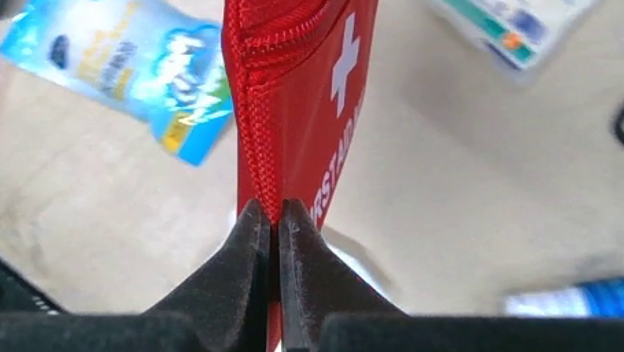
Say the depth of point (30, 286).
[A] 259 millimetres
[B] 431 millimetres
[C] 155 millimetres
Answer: B
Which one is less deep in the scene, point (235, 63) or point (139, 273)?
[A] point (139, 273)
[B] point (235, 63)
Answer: B
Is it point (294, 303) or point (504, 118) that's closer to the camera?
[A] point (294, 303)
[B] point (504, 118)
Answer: A
